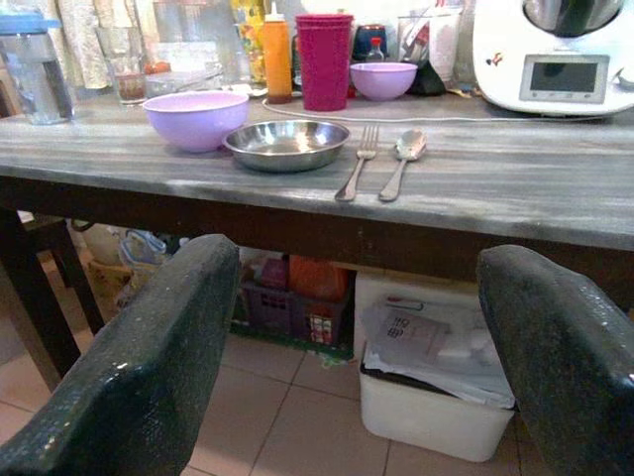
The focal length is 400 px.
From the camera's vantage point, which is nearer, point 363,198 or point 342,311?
point 363,198

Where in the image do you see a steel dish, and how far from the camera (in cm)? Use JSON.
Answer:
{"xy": [286, 145], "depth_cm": 56.3}

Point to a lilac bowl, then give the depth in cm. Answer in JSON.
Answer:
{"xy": [196, 118], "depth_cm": 51.3}

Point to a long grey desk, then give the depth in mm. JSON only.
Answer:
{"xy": [555, 188], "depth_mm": 420}

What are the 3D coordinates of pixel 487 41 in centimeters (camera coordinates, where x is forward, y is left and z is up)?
(71.1, -31.1, 34.6)

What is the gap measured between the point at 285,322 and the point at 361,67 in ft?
2.445

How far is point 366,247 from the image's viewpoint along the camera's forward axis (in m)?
0.447

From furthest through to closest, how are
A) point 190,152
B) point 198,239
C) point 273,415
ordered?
1. point 273,415
2. point 190,152
3. point 198,239

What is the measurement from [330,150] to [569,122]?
449 mm

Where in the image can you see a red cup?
(326,60)

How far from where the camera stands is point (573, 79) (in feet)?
2.124

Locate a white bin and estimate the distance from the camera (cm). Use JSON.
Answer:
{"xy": [435, 382], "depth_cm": 79.6}

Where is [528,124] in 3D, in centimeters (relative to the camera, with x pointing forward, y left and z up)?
(65.3, -35.2, 18.1)

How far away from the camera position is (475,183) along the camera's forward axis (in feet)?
1.434

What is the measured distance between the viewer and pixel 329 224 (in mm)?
443

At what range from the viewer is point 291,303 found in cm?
117.0

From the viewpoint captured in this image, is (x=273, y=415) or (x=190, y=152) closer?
(x=190, y=152)

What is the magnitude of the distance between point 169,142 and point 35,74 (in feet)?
1.220

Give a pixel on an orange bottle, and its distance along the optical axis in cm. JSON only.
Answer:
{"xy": [276, 55], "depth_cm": 80.5}

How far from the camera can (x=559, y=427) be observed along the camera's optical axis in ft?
0.225

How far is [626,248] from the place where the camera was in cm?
34.0

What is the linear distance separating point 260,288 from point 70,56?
0.918 m

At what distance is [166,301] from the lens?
69 mm
